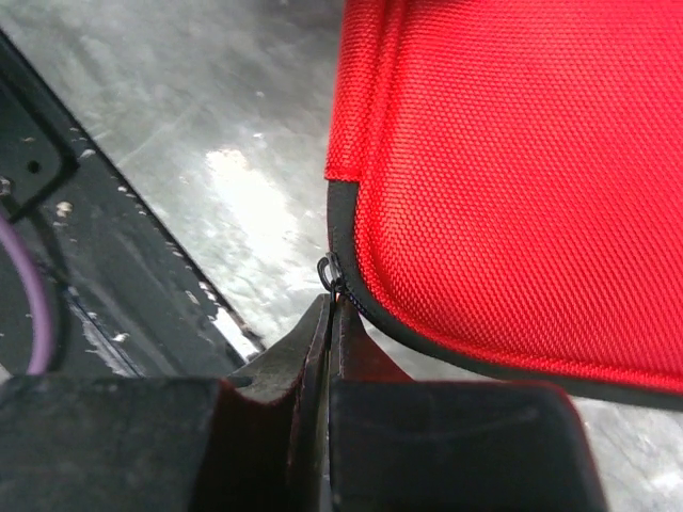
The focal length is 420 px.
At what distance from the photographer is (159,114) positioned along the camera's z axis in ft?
0.687

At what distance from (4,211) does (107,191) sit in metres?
0.053

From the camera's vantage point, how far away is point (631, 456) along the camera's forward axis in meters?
0.217

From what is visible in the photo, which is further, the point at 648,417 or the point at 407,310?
the point at 648,417

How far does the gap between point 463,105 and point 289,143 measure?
0.104 m

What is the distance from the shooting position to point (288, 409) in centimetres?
4.6

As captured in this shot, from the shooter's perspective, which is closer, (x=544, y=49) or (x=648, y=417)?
(x=544, y=49)

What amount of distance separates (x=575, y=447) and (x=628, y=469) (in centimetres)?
24.9

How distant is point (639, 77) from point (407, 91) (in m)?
0.072

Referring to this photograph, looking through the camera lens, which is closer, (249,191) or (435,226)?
(435,226)

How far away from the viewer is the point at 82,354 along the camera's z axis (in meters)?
0.223

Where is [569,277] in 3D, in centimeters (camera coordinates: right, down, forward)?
(6.1, 0.7, 11.6)

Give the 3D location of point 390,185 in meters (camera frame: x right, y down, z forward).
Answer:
(0.012, -0.020, 0.124)

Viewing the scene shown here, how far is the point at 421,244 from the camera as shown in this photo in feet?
0.390

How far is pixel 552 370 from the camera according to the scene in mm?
122

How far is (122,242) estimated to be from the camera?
21.8 centimetres

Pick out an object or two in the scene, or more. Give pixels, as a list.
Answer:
- metal slider (332, 273)

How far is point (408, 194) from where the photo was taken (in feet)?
0.401
